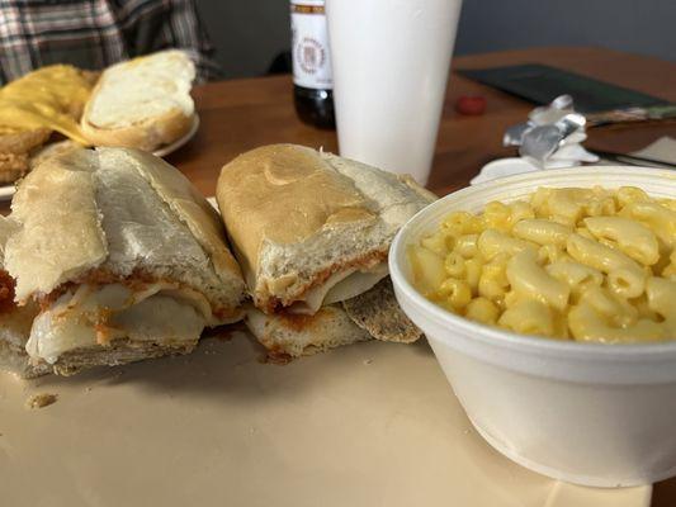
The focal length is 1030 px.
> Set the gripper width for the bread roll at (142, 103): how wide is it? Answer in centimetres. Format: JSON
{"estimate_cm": 8.5}
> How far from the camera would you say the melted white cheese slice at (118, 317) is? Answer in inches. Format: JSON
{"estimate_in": 17.3}
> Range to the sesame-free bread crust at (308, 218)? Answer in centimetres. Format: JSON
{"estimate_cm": 44.3}
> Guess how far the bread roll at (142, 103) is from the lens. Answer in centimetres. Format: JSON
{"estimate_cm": 69.5}
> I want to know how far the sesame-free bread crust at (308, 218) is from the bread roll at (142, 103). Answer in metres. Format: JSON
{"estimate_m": 0.292}
